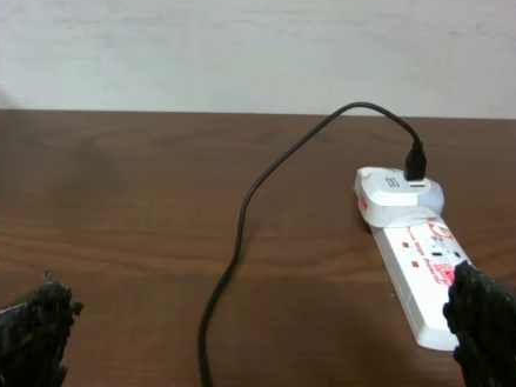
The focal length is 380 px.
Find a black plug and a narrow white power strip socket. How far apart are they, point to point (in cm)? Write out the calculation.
Black plug: at (416, 161), depth ≈ 33.2 cm
Narrow white power strip socket: at (421, 251), depth ≈ 31.2 cm
Offset across the image ≈ 7.4 cm
Depth offset = 33.2 − 31.2 = 2.0 cm
Distance = √(offset across the image² + depth offset²) = √(7.4² + 2.0²) = 7.7 cm
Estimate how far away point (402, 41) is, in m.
0.55
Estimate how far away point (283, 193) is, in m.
0.43
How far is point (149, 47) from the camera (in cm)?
56.5
